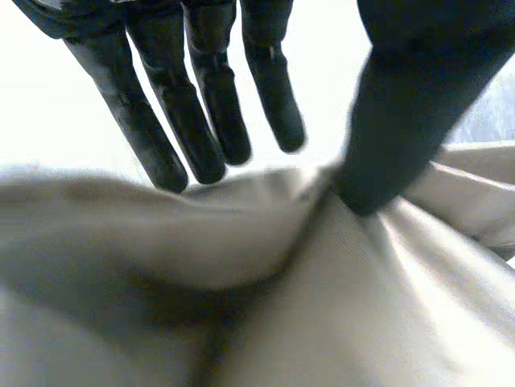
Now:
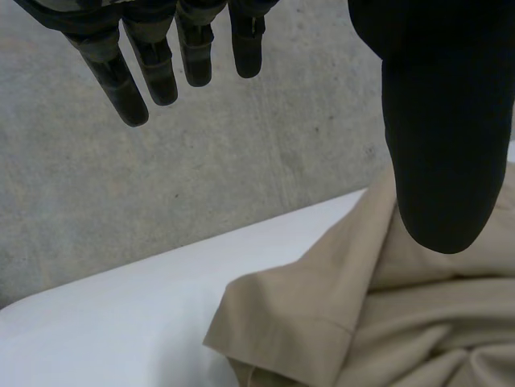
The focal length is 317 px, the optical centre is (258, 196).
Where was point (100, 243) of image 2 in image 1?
out of view
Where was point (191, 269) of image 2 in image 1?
out of view
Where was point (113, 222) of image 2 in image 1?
out of view
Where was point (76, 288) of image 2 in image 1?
out of view
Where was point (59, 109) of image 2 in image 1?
out of view
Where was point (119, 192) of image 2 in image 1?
out of view
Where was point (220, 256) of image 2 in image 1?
out of view
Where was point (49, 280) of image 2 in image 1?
out of view
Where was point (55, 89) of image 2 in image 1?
out of view
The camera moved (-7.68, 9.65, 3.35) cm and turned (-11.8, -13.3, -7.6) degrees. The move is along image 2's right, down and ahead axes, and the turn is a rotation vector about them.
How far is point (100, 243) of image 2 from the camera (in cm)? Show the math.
In image 1: out of view, so can't triangulate
Depth ≈ 59.1 cm
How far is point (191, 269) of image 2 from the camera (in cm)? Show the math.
In image 1: out of view, so can't triangulate
Depth ≈ 52.0 cm
